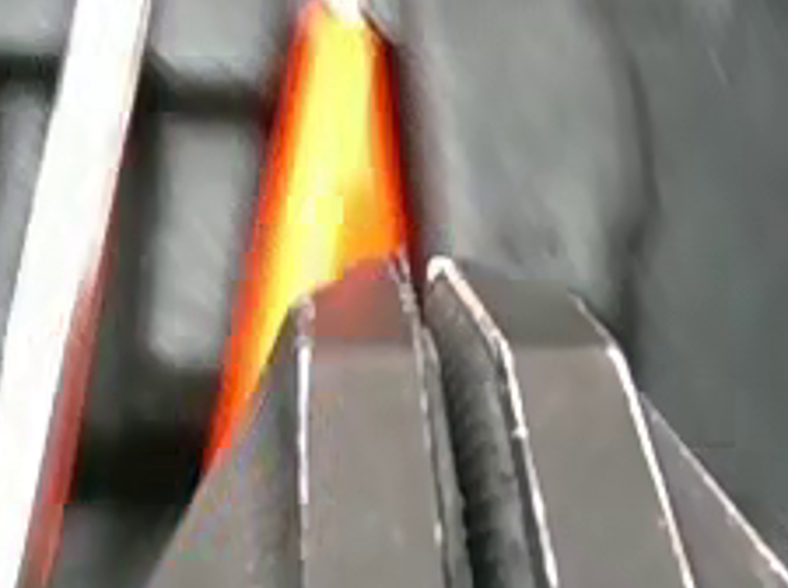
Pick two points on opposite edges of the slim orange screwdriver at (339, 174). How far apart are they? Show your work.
True span ≈ 1.2 cm
Edge pixels: (268, 160), (405, 187)
Span in pixels = √((405 − 268)² + (187 − 160)²) = 140 px
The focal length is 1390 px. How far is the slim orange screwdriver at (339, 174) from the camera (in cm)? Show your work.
Distance from the camera = focal length × true span / span in pixels = 1390 × 1.2 / 140 = 11.9 cm
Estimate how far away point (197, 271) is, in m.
0.113
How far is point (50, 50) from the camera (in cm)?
12.4
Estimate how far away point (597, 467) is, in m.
0.068
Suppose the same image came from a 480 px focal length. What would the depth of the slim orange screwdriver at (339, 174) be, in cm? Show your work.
Distance from the camera = focal length × true span / span in pixels = 480 × 1.2 / 140 = 4.1 cm
